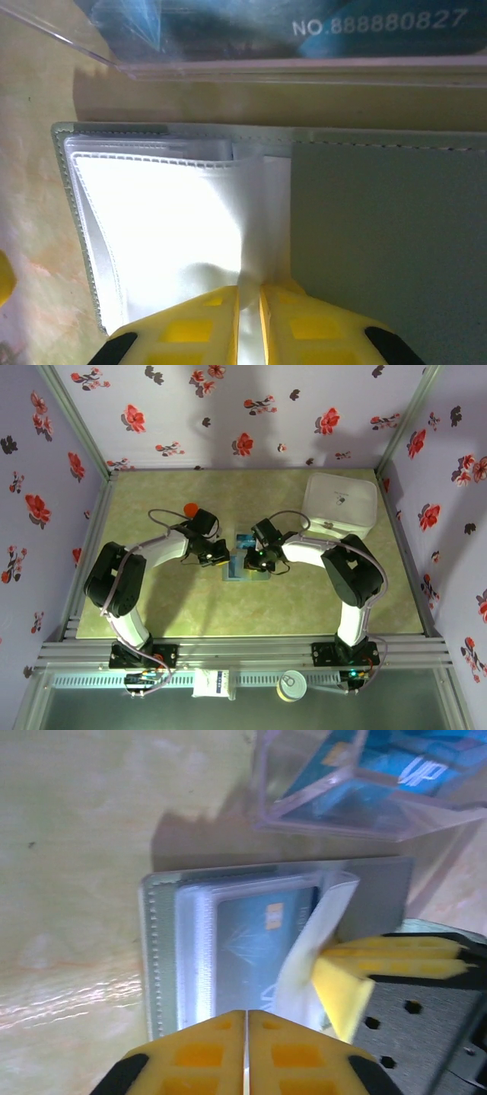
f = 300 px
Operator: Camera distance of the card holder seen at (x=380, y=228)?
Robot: 7.1 centimeters
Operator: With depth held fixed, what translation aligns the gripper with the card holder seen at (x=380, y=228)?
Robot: right: 3.1 centimeters and up: 3.2 centimeters
